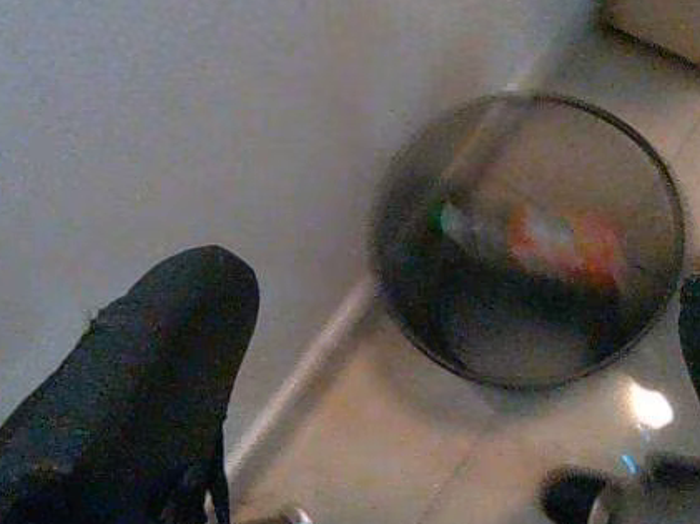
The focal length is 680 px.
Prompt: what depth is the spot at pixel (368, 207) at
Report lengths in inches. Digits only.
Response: 22.5

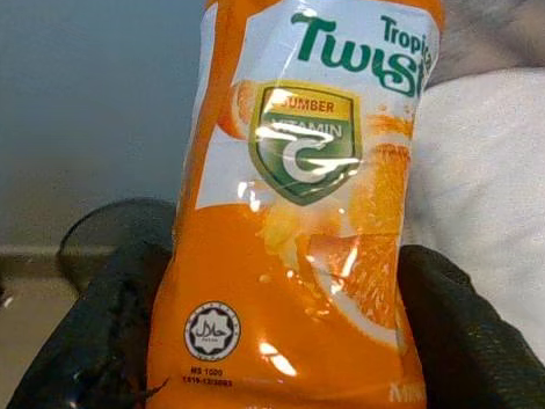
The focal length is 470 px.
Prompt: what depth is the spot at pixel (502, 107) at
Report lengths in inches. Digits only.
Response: 20.8

